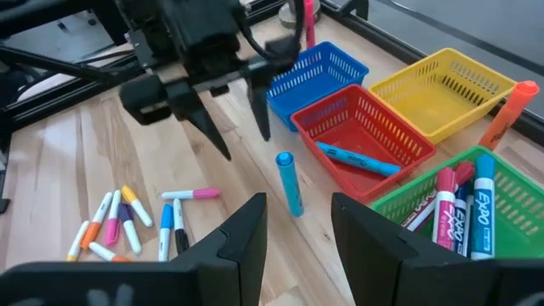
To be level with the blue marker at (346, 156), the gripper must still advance 10 inches.
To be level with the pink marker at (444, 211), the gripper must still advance 5 inches.
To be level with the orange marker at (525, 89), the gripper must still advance 7 inches.
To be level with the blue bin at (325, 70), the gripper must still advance 17 inches.
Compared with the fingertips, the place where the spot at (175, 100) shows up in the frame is higher.
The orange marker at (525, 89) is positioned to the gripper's right.
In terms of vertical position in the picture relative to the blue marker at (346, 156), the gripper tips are further down.
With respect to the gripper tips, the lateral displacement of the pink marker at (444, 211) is 6 inches right.
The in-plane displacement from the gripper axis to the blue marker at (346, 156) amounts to 3 inches right and 3 inches down.
